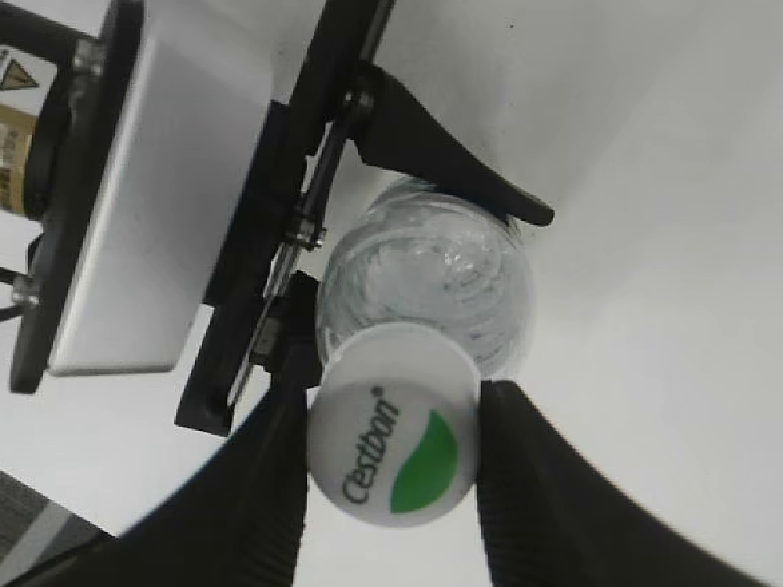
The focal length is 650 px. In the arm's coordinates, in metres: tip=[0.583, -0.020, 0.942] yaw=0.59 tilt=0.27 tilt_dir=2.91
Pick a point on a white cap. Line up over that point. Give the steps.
White cap: pixel (394, 444)
Where the gripper would land: (395, 430)
Offset right in the picture: about 0.001 m
Offset up in the picture: about -0.001 m
Picture right, in the arm's axes = (cos(yaw), sin(yaw)) = (cos(0.59), sin(0.59)) = (0.831, 0.556)
Picture up, in the arm's axes = (-sin(yaw), cos(yaw)) = (-0.556, 0.831)
Move = offset right * picture right + offset up * picture up = 0.001 * (0.831, 0.556) + (-0.001) * (-0.556, 0.831) = (0.001, 0.000) m
Goal = tip + move = (0.583, -0.020) + (0.001, 0.000) = (0.584, -0.020) m
Distance to move = sqrt(0.001^2 + 0.000^2) = 0.001 m
Lined up before moving (within 0.02 m)? 0.001 < 0.02, so yes
